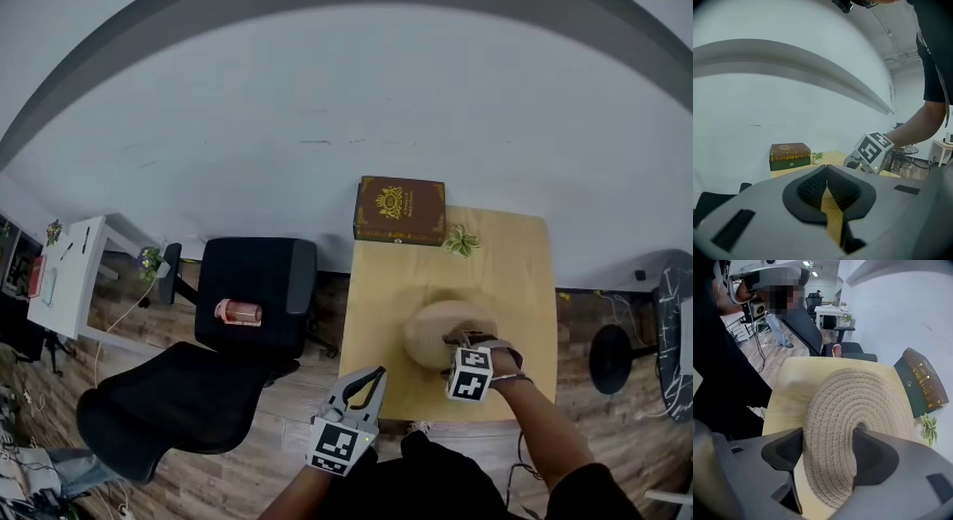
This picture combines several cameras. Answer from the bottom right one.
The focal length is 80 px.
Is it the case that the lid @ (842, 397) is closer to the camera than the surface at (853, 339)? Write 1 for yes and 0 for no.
1
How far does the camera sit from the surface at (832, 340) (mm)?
It's about 1600 millimeters away.
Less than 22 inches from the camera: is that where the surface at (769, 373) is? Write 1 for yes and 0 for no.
0
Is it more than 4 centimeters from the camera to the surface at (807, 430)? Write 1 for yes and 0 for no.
1
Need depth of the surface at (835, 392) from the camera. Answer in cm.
The surface at (835, 392) sits about 9.9 centimeters away.
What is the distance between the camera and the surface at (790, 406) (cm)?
19.1 centimeters from the camera.
